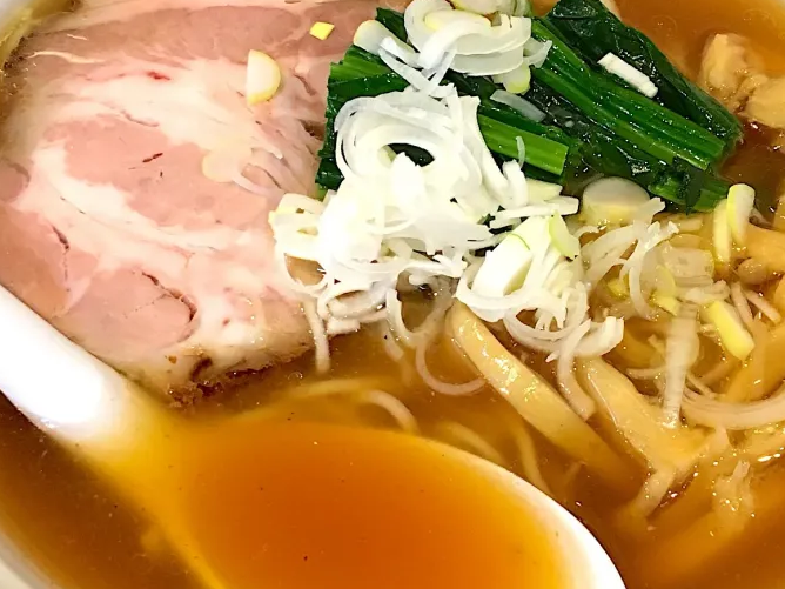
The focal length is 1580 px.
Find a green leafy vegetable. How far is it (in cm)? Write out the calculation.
Position in the image: (571, 106)
Endpoints: (335, 64), (737, 138)
Apparent size = √((737 - 335)² + (138 - 64)²) = 409 px
Actual size ≈ 7.3 cm
Depth = focal length · actual size / apparent size = 1580 · 7.3 / 409 = 28.2 cm
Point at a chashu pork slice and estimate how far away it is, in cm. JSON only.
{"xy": [170, 147], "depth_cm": 28.2}
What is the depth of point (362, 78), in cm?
27.8
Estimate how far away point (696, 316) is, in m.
0.271
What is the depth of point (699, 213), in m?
0.281
